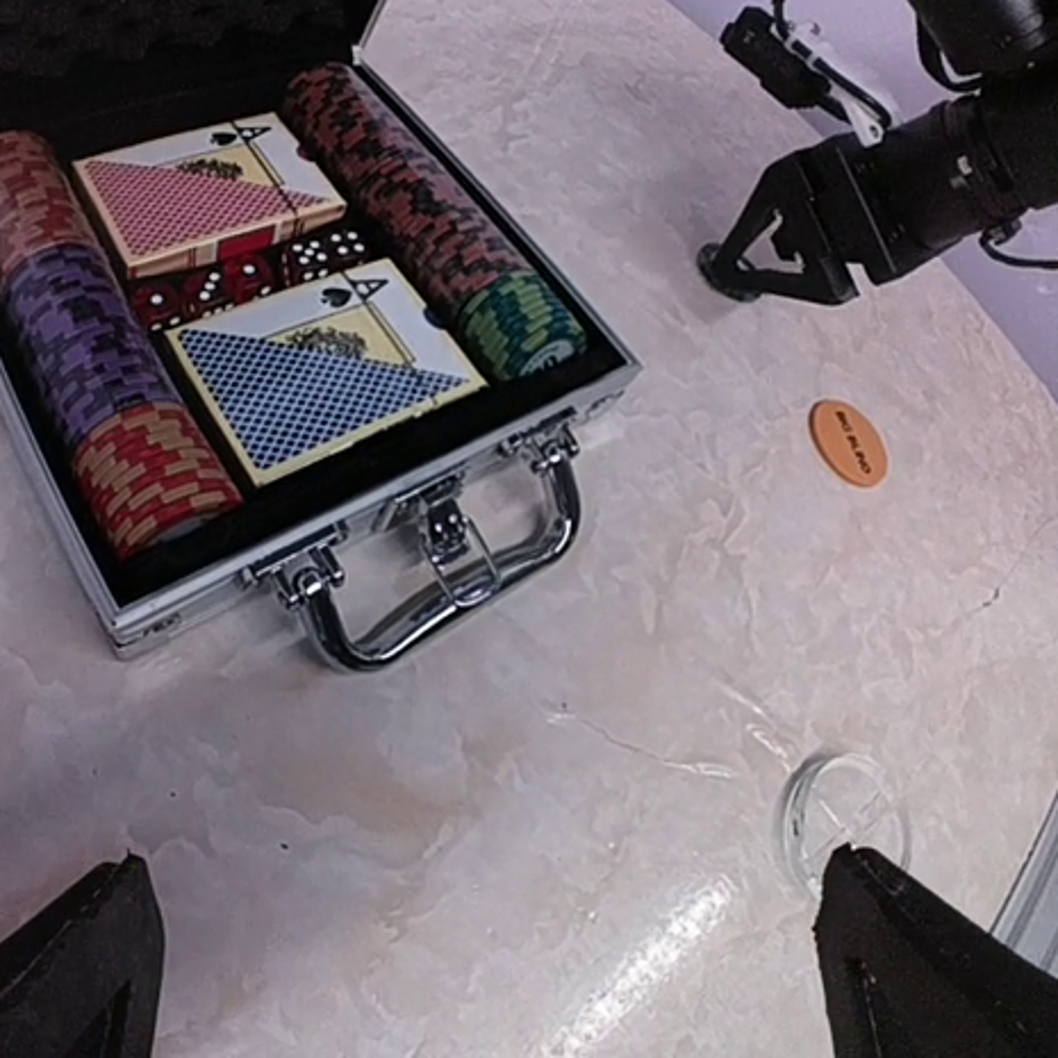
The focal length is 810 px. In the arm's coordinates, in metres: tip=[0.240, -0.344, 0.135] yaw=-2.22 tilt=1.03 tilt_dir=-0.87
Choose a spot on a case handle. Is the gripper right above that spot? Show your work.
Case handle: pixel (451, 535)
Where the gripper would land: (331, 925)
Error right in the image ~ 0.029 m
Error up in the image ~ 0.115 m
Image right, in the arm's axes = (cos(yaw), sin(yaw)) = (cos(-2.22), sin(-2.22)) = (-0.605, -0.797)
Image up, in the arm's axes = (-sin(yaw), cos(yaw)) = (0.797, -0.605)
Move = error right * image right + error up * image up = 0.029 * (-0.605, -0.797) + 0.115 * (0.797, -0.605) = (0.074, -0.093) m
Goal = tip + move = (0.240, -0.344) + (0.074, -0.093) = (0.314, -0.437) m
Distance to move = sqrt(0.074**2 + (-0.093)**2) = 0.119 m
Lined up (within 0.02 m)? 0.119 >= 0.02, so no
